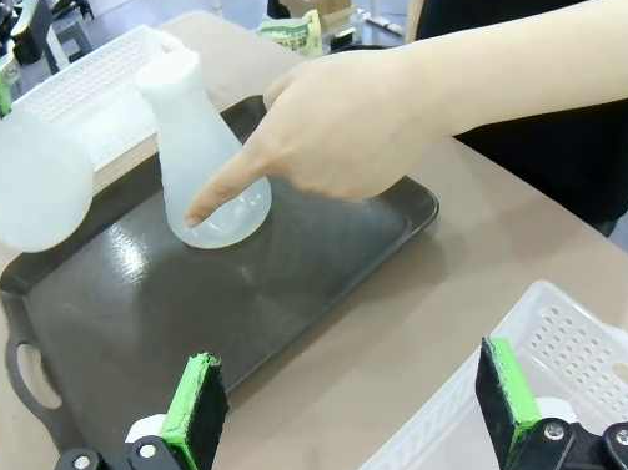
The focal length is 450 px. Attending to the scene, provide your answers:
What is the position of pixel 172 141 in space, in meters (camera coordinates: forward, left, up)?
(0.346, 0.113, 0.075)

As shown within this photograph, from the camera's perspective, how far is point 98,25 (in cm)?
352.2

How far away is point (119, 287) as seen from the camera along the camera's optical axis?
0.412 m

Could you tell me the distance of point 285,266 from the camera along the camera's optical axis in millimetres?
403

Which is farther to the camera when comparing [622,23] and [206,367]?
[622,23]

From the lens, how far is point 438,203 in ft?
1.288

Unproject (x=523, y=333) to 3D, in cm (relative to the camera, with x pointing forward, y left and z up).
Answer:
(31.5, -16.0, -7.5)

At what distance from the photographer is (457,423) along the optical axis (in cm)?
29.8

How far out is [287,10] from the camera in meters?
2.237

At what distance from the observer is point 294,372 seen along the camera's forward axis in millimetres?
345

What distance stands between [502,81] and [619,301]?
243 millimetres

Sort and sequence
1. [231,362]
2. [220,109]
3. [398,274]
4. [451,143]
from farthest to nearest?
[220,109] > [451,143] > [398,274] > [231,362]

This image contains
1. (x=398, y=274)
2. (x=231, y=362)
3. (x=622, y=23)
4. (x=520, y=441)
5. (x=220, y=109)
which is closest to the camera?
(x=520, y=441)

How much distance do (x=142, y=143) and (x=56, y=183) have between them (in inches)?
10.80

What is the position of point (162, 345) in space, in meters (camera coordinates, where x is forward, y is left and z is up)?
(0.367, 0.131, -0.094)

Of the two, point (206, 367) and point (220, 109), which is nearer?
point (206, 367)

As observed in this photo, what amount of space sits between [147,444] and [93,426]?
0.969 feet

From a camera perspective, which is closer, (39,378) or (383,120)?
(383,120)

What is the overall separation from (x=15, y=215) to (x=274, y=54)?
1.595 feet

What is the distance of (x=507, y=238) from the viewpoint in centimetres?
39.7

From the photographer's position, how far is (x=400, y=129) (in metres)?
0.247

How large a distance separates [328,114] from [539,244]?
0.260 metres

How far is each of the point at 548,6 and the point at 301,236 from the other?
33.1 cm
